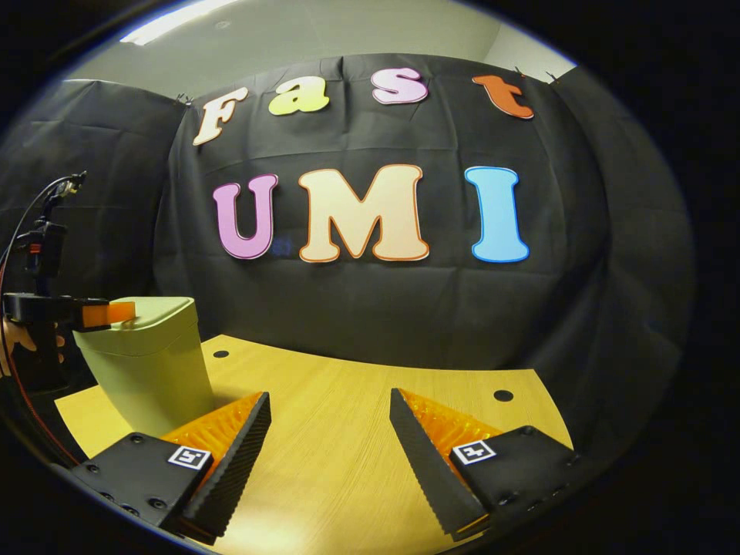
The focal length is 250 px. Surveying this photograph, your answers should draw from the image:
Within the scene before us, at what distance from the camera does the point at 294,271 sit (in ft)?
2.393

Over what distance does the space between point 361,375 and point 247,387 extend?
310 millimetres

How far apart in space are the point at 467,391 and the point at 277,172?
930 millimetres

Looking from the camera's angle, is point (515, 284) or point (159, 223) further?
point (159, 223)

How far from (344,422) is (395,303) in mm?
386

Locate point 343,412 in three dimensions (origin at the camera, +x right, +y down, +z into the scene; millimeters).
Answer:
(-47, 337, 466)

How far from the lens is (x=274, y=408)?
0.443 meters

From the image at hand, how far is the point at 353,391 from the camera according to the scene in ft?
1.799

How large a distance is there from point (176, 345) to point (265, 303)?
46.9 cm

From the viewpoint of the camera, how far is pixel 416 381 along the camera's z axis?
60.8cm

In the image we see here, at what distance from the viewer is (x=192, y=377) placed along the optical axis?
33.2cm

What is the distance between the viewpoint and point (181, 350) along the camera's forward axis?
0.312 meters

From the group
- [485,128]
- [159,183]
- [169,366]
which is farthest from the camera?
[159,183]

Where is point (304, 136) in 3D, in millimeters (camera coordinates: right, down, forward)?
(-196, -540, 670)

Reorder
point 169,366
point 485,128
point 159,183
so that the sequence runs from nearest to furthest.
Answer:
1. point 169,366
2. point 485,128
3. point 159,183

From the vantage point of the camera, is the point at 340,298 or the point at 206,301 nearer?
the point at 340,298

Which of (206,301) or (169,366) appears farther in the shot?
(206,301)

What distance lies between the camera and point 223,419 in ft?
0.306

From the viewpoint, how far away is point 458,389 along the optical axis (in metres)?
0.560

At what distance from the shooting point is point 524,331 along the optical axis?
62.5 centimetres

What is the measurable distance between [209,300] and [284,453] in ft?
2.439

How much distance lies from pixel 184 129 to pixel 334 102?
0.775 m

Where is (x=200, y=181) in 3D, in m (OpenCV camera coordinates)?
(-0.671, -0.461, 0.750)
